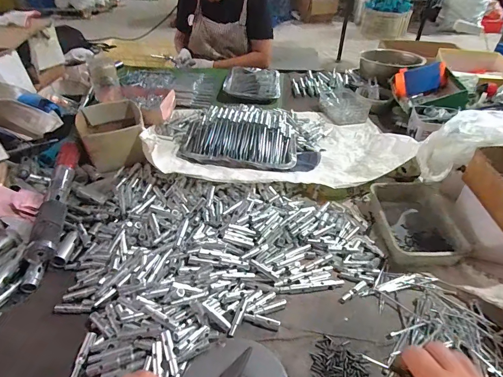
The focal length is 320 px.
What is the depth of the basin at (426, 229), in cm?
59.3
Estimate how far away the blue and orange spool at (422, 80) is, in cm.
98.3
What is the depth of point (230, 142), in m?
0.731
